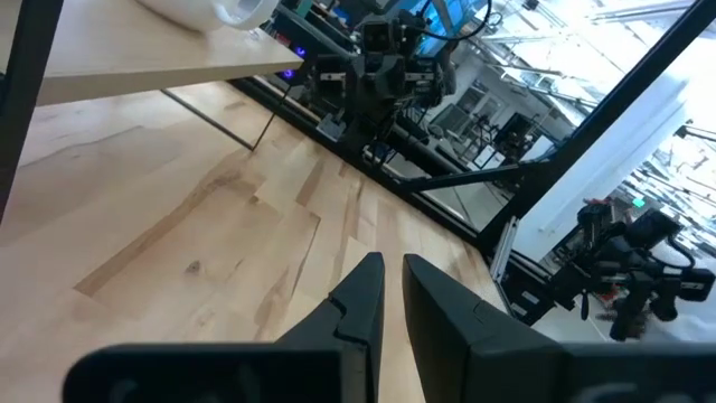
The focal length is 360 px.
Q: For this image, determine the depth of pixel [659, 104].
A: 3162 millimetres
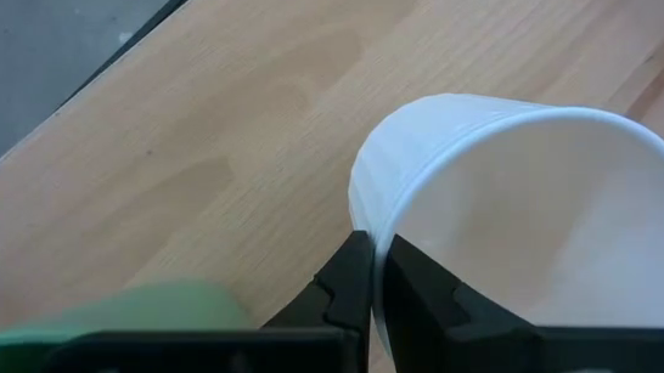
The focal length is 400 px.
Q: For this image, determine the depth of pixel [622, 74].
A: 224 millimetres
